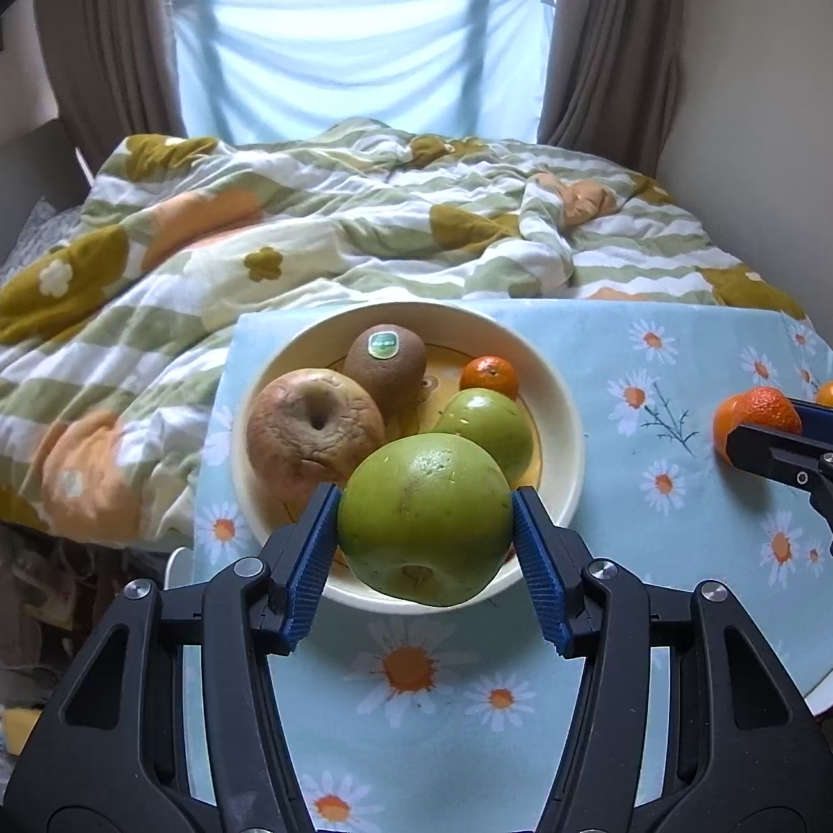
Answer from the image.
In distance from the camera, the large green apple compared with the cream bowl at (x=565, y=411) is closer.
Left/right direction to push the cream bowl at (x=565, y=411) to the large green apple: left.
